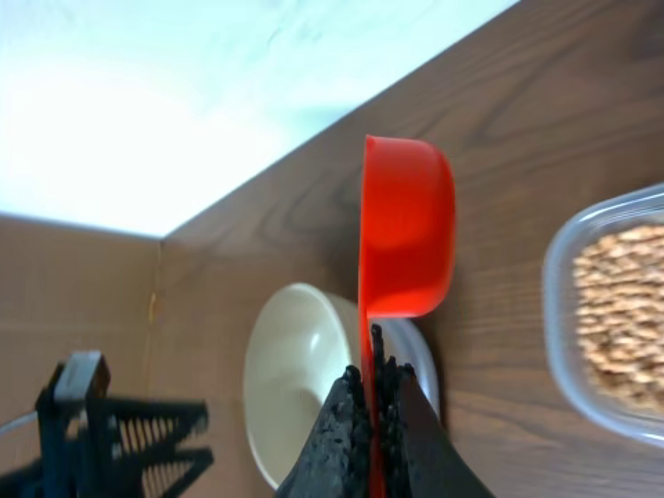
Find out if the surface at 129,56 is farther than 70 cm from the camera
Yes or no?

No.

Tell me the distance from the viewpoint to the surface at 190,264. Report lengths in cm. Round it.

92 cm.

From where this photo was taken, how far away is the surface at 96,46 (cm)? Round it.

44 cm.

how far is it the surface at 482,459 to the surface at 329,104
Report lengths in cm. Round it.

40 cm.

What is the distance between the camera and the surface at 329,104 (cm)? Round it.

53 cm.

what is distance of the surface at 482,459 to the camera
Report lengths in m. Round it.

0.34 m.

